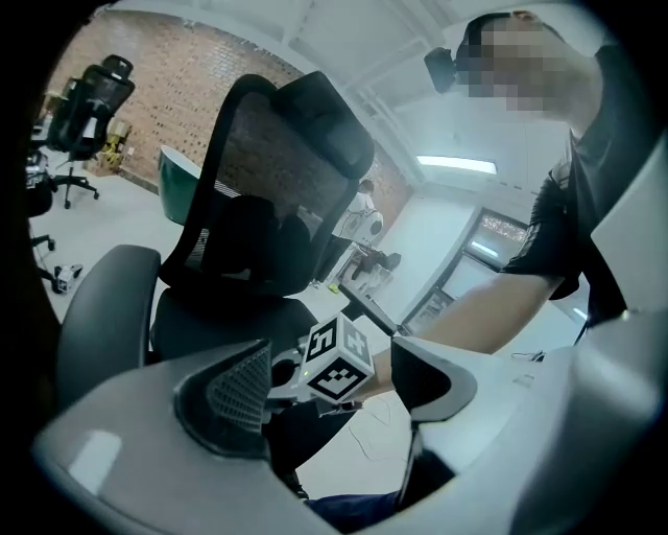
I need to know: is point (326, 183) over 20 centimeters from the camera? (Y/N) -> Y
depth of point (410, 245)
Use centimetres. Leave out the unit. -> 279.8
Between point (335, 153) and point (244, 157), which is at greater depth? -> point (335, 153)
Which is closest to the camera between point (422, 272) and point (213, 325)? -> point (213, 325)
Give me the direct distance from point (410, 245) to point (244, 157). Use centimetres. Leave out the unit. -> 300.1
